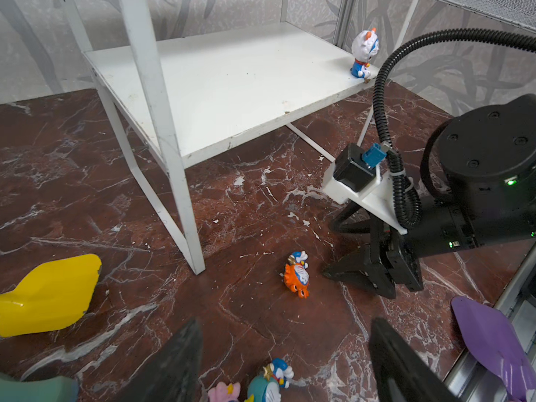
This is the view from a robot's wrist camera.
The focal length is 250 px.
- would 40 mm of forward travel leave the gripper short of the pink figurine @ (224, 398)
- Yes.
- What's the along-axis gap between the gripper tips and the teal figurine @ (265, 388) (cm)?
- 5.7 cm.
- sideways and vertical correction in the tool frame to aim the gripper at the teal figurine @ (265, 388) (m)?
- Left by 0.015 m / down by 0.148 m.
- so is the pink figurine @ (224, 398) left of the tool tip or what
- Yes.
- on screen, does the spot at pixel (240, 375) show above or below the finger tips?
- Below.
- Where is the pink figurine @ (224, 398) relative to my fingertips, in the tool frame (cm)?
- Left by 5.0 cm / down by 15.0 cm / forward by 5.2 cm.
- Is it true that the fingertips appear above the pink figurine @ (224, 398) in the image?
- Yes.
